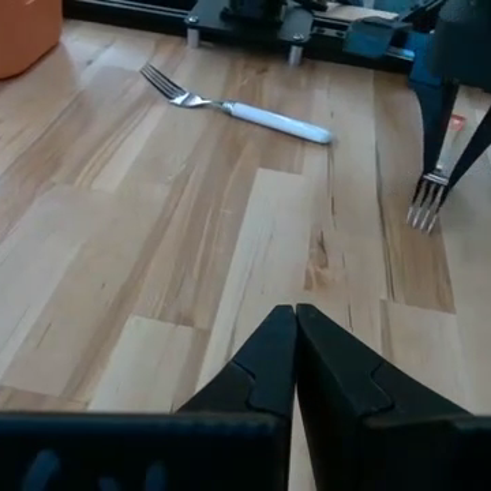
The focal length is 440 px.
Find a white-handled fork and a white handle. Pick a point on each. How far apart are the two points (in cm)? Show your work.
White-handled fork: at (180, 97), depth ≈ 38.2 cm
White handle: at (265, 117), depth ≈ 36.0 cm
Offset in the image plane ≈ 7.7 cm
Depth offset = 38.2 - 36.0 = 2.2 cm
Straight-line distance = √(offset in the image plane² + depth offset²) = √(7.7² + 2.2²) = 8.0 cm
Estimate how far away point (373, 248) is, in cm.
28.0
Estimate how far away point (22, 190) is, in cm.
28.6
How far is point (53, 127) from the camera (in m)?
0.34
